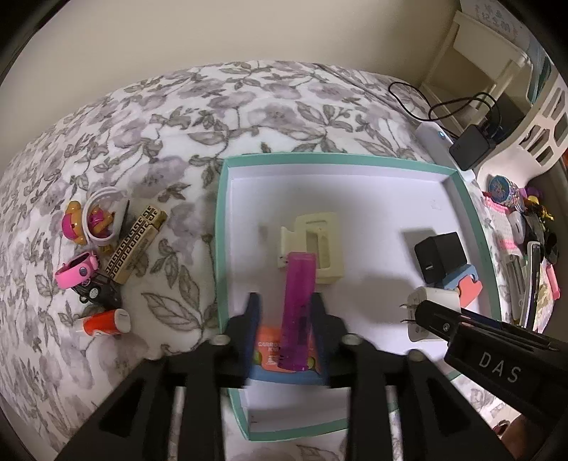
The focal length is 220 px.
Tell me the distance from the camera to the purple lighter at (298, 309). I need it in centimeters. Format: JSON
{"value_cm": 13.5}

Camera-wise, the white charger at (439, 296) or the black charger at (440, 257), which is closer? Format: JSON
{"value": "white charger"}

Estimate the true distance between the purple lighter at (298, 309) and the black charger at (440, 257). I need it in centimeters. Format: JSON
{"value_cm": 13.9}

What's the as-the-crow-flies distance from the white charger at (439, 296) to the teal-rimmed white tray at (222, 248)? I need it in centimeters. Format: JSON
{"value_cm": 17.0}

Could you estimate how far the gold patterned bar at (137, 245) is from the camera? I need it in centimeters. Format: JSON
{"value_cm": 16.1}

Please tell me the depth of the red-and-white tube at (105, 323) as seen from the camera. I need it in centimeters. Format: JSON
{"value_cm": 12.5}

Depth comparison between the spot at pixel (156, 315) and the spot at pixel (390, 166): which is farther? Format: JSON
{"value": "spot at pixel (390, 166)"}

How much extra distance from the camera does the spot at pixel (365, 253) have compared with the teal-rimmed white tray at (222, 248)? I need it in centimeters. Format: JSON
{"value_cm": 2.9}

